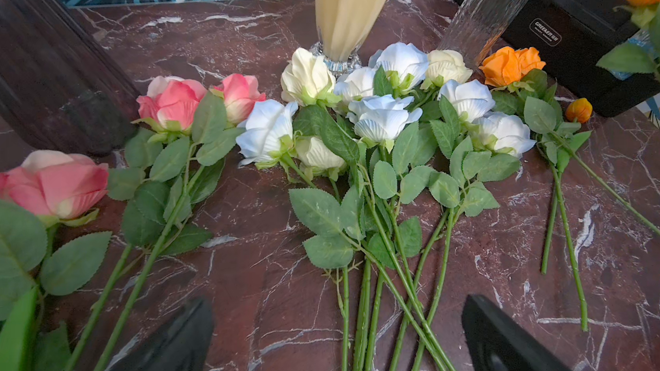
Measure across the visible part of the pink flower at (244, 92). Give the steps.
True size ≈ 4.6 cm
Edges: (224, 104), (257, 86)
Size in pixels = sqrt((257 - 224)^2 + (104 - 86)^2) = 38 px
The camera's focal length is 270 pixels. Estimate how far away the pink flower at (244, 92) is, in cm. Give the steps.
Depth = focal length * true size / size in pixels = 270 * 4.6 / 38 = 32.7 cm
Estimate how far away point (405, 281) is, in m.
0.267
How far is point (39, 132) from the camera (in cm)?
23.8
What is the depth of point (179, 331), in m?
0.077
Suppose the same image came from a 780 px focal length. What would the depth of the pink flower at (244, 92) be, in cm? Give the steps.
Depth = focal length * true size / size in pixels = 780 * 4.6 / 38 = 94.4 cm
